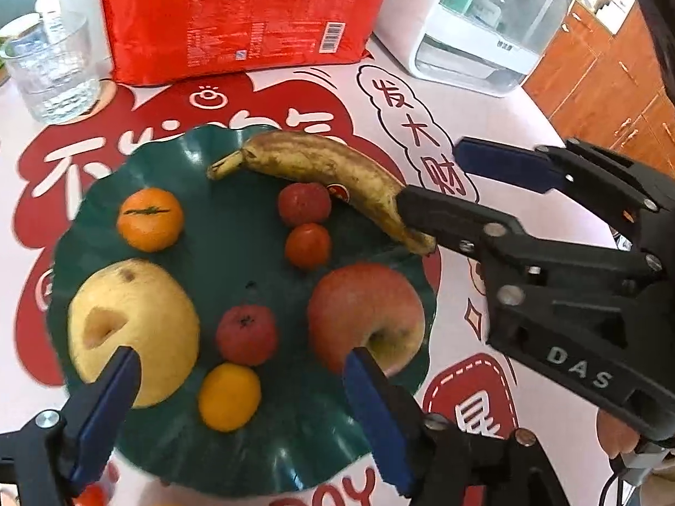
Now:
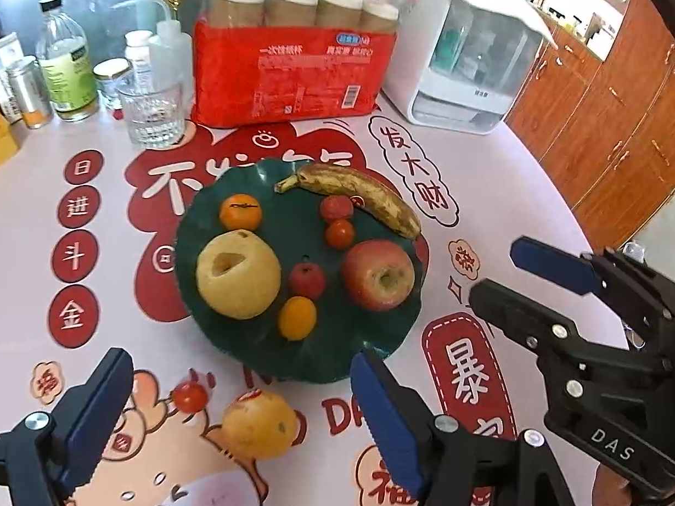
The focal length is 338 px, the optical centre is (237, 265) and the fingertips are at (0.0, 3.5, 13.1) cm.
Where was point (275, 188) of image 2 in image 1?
[208, 173]
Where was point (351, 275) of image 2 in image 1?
[322, 326]
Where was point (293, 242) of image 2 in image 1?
[234, 260]
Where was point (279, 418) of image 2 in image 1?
out of view
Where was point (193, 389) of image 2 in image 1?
[86, 492]
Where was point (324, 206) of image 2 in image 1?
[284, 200]
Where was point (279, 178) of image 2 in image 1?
[216, 157]
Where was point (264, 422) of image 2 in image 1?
out of view
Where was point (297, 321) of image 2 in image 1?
[228, 406]
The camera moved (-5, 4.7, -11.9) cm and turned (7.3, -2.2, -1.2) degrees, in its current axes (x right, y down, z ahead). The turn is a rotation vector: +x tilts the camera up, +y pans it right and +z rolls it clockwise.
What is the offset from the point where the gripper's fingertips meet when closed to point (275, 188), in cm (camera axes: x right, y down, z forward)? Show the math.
Match in image 1: (208, 173)
Lens distortion: small
Without the rotation = (208, 173) rotated by (-7.3, 2.2, 1.2) degrees = (223, 218)
Disparity in x = 223 - 275 = -52 px
Pixels from centre = 223 - 237 = -14 px
Depth = (focal length * move right - pixels from centre * move ahead) / disparity = (338 * (-5) - (-14) * (-11.9)) / (-52) = (-1690 - 166.6) / (-52) = -1856.6 / (-52) = 35.7 cm
Right of the camera ≈ 4.0 cm
Down from the camera ≈ -8.4 cm
Offset = (right, down, depth) - fingertips = (4.0, -8.4, 35.7) - (0.0, 3.5, 13.1) = (4.0, -11.9, 22.6) cm
Would the fingertips close on that exact spot? no
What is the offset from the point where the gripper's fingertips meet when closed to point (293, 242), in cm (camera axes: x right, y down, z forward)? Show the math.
Match in image 1: (234, 260)
Lens distortion: small
Without the rotation = (234, 260) rotated by (-7.3, 2.2, 1.2) degrees = (247, 303)
Disparity in y = 303 - 242 = 61 px
Pixels from centre = 303 - 265 = 38 px
Depth = (focal length * move down - pixels from centre * move ahead) / disparity = (338 * 4.7 - 38 * (-11.9)) / 61 = (1588.6 - (-452.2)) / 61 = 2040.8 / 61 = 33.5 cm
Right of the camera = (x - centre x) * depth / focal length = (293 - 237) * 33.5 / 338 = 5.6 cm
Down from the camera = (y - centre y) * depth / focal length = (242 - 265) * 33.5 / 338 = -2.3 cm
Offset = (right, down, depth) - fingertips = (5.6, -2.3, 33.5) - (0.0, 3.5, 13.1) = (5.6, -5.8, 20.4) cm
Would the fingertips close on that exact spot? no
